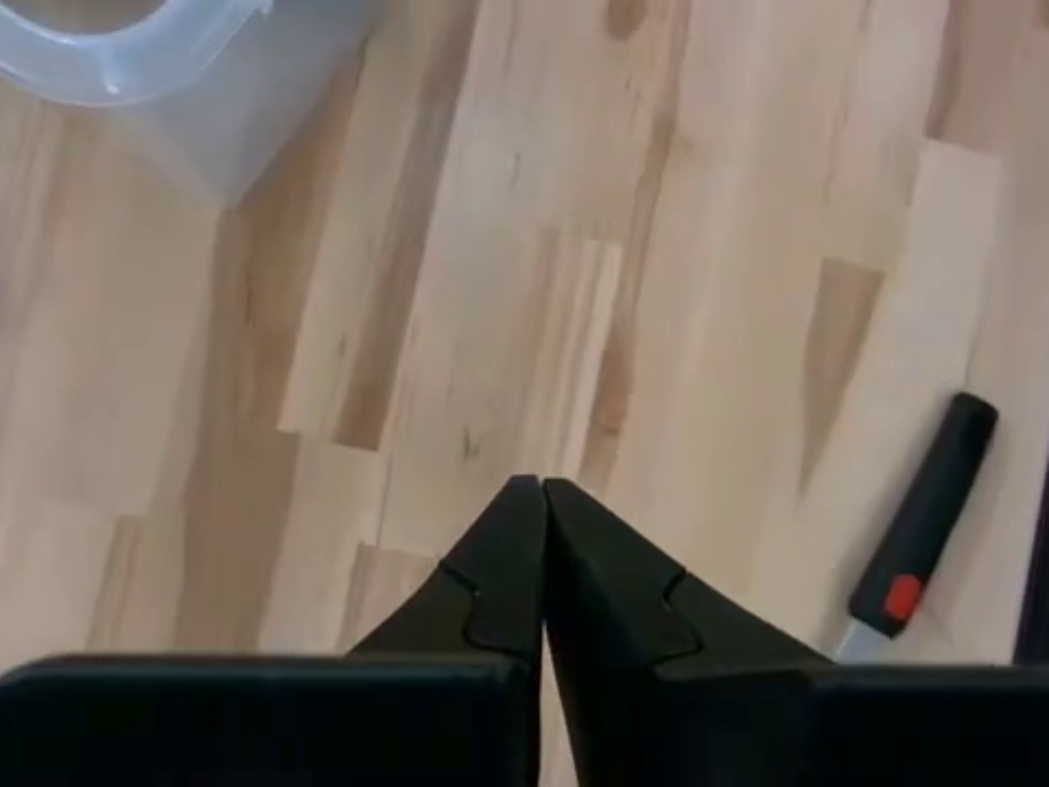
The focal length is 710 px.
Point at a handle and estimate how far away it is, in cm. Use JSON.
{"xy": [886, 600], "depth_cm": 31.1}
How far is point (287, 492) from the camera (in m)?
0.301
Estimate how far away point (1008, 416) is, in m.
0.341
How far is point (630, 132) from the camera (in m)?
0.323
